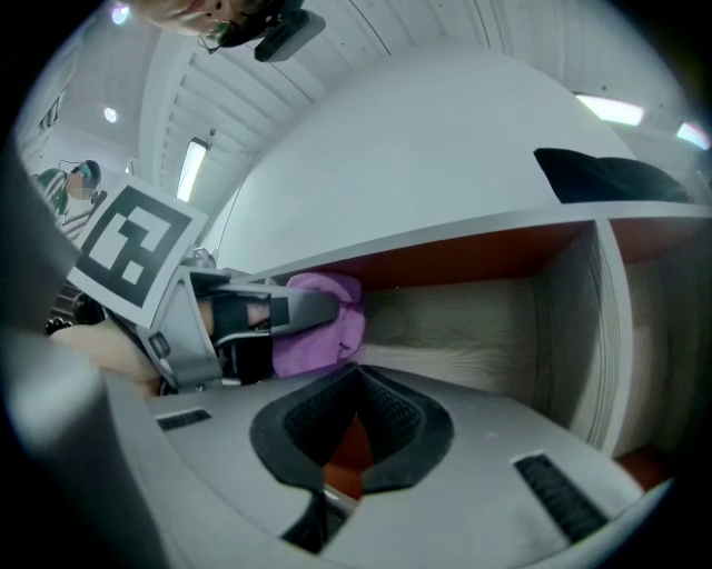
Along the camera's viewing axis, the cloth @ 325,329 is 15cm out.
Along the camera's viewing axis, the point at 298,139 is 69cm out.
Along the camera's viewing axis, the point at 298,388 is 7cm out.
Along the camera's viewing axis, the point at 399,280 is 20cm out.
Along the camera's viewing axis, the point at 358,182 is 35cm out.
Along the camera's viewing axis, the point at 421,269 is 15cm out.
